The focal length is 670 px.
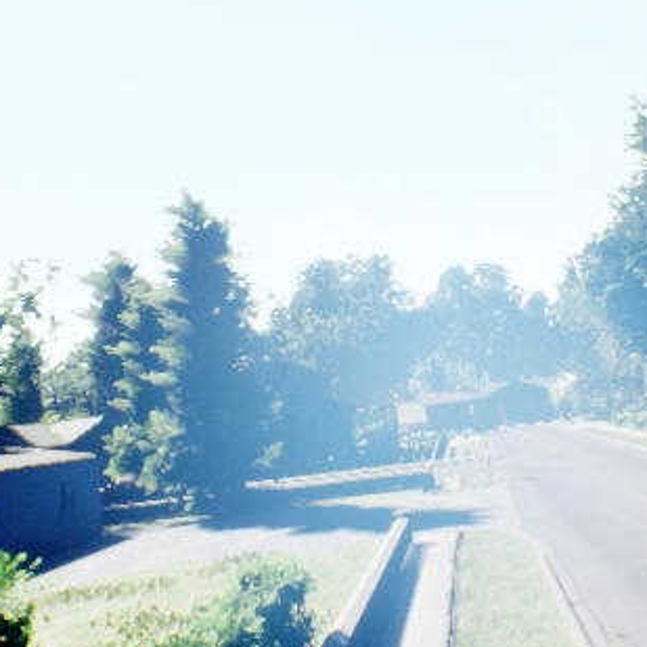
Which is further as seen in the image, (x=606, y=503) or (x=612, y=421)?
(x=612, y=421)

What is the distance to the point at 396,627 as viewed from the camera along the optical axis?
481 inches

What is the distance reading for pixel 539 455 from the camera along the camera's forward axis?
1649 inches

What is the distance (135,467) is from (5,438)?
15.5 meters

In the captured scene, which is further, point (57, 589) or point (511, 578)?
point (57, 589)

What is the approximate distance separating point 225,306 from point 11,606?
30.7m

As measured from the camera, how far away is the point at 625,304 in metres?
41.2

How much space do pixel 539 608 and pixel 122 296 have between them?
72528 mm

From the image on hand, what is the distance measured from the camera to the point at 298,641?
32.3 feet

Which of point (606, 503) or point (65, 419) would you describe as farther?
point (65, 419)

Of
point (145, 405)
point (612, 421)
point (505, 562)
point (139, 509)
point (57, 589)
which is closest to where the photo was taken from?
point (505, 562)

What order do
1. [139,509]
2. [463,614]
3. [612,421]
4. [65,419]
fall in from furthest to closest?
1. [65,419]
2. [612,421]
3. [139,509]
4. [463,614]

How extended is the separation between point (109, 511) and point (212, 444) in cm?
747

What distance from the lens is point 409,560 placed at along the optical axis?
17.4 meters

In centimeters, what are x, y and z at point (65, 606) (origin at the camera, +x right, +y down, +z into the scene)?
(-620, 703, 1891)

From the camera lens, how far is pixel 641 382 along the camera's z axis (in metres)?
74.0

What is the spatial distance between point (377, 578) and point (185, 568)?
1016cm

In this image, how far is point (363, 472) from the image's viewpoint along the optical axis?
152 ft

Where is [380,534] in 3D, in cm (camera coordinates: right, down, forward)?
(203, 676, 2217)

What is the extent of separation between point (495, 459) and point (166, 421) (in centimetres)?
2107

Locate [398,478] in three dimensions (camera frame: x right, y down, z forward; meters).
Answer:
(4.06, 7.68, 34.05)

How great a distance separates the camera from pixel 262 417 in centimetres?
3547

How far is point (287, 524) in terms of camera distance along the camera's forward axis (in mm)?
27580
